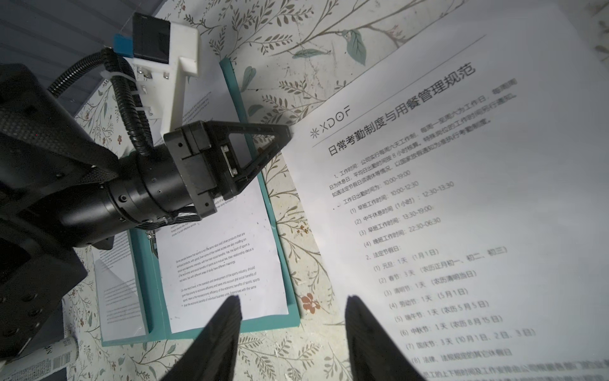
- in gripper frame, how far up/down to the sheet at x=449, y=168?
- up by 1.0 inches
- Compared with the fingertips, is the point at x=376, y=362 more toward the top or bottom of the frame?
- bottom
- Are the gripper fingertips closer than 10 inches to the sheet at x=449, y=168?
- yes
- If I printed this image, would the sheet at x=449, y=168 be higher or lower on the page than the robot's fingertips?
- higher
